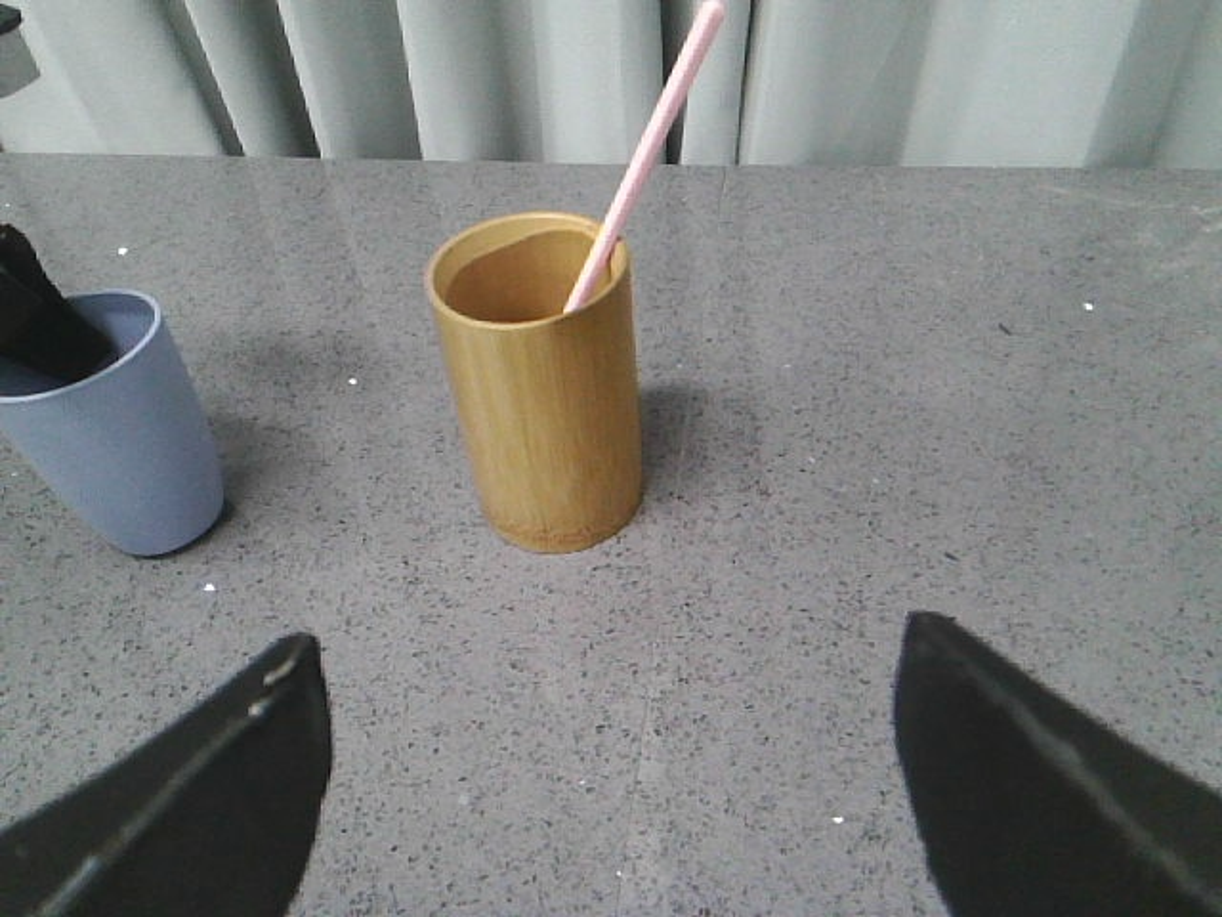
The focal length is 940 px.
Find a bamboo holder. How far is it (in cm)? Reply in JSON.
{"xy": [541, 377], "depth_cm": 34.7}
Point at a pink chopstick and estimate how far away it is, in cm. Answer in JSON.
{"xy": [646, 151], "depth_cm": 35.0}
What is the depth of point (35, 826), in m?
0.074
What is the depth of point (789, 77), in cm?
63.7
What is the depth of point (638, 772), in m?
0.347
